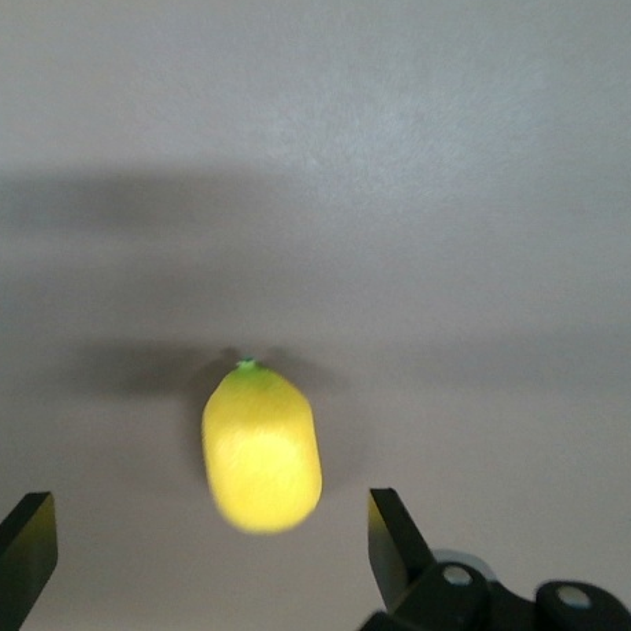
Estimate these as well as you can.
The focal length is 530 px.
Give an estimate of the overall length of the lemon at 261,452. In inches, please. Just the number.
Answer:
3.4
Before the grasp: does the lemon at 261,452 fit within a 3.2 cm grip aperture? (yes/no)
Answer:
No.
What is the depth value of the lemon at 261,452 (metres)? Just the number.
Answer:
0.245
